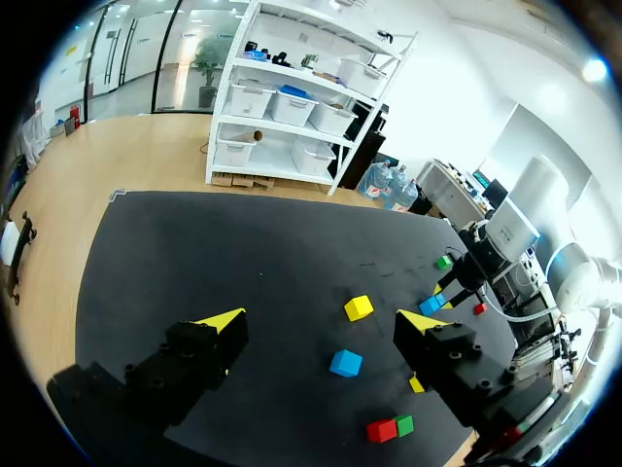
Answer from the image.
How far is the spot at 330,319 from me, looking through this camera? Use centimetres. The spot at 330,319 has a depth from the camera of 29.9 centimetres.
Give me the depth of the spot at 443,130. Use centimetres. The z-distance from the camera to the spot at 443,130 is 204.9 centimetres.
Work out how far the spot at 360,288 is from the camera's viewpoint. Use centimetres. The spot at 360,288 appears at a camera distance of 36.5 centimetres.
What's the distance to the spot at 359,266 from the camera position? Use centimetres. Relative to the camera, the spot at 359,266 sits at a depth of 40.3 centimetres.
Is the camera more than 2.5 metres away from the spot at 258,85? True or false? False.
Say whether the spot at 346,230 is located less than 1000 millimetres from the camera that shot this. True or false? True.
